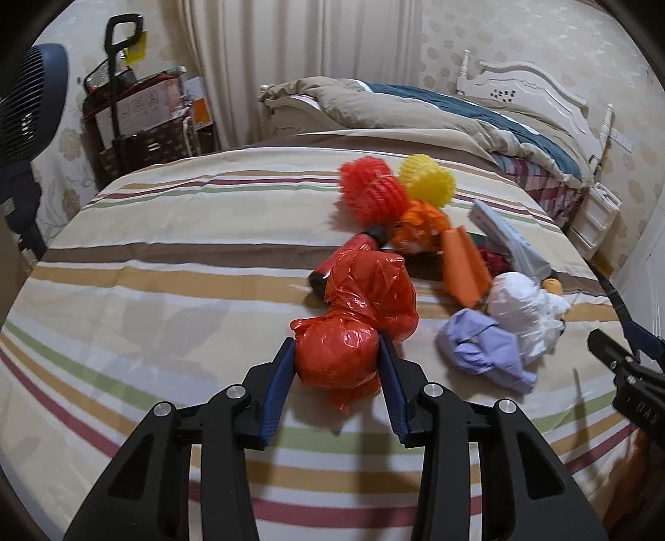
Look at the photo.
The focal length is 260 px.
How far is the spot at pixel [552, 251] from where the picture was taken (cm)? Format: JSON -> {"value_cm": 22}
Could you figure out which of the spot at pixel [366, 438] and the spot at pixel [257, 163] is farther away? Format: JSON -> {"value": "spot at pixel [257, 163]"}
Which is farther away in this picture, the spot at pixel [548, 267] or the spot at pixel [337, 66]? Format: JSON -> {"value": "spot at pixel [337, 66]"}
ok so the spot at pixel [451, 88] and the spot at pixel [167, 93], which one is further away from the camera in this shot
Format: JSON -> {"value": "spot at pixel [451, 88]"}
